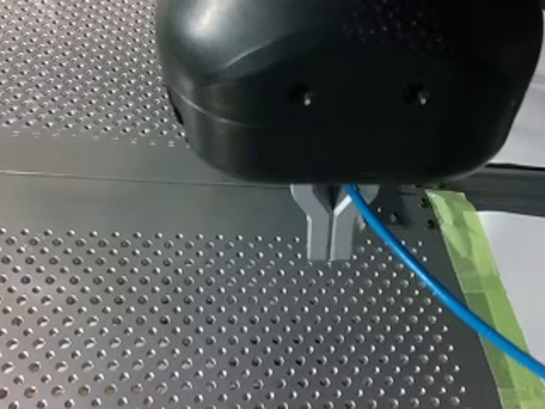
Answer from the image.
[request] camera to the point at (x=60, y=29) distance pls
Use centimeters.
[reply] Roughly 67.3 cm from the viewpoint.
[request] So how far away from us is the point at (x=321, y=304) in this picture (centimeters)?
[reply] That's 50.1 cm.
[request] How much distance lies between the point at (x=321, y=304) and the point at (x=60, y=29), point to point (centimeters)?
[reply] Close to 47.9 cm.
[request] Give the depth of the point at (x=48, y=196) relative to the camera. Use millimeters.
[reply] 522 mm, roughly.
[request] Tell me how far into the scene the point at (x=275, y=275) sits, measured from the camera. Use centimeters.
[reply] Around 51.1 cm.
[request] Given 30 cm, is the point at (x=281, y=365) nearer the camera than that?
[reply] no
